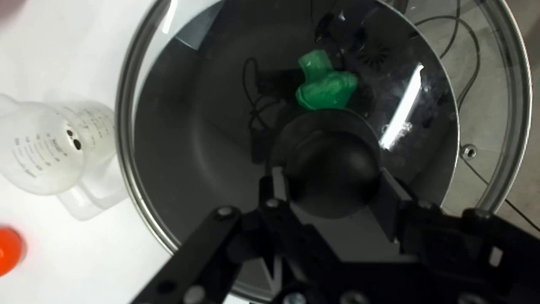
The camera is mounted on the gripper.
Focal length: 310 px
Along the optical axis, what's the offset from pixel (199, 285) to pixel (313, 130)? A rough figure will do.
Answer:
8 cm.
Which is further into the scene, pixel (112, 243) or pixel (255, 222)?
Answer:
Pixel (112, 243).
From where this photo was taken, how far away is pixel (196, 267)? A rough figure will do.
Answer:
9 cm.
How much distance separates the camera from pixel (76, 55)? A rough figure will do.
Answer:
34 cm.
What distance separates pixel (35, 167) from the camera? A rough figure will do.
Answer:
30 cm.
Please compute the straight-line distance between pixel (255, 222) and pixel (112, 243). A rough figure will do.
Answer:
34 cm.
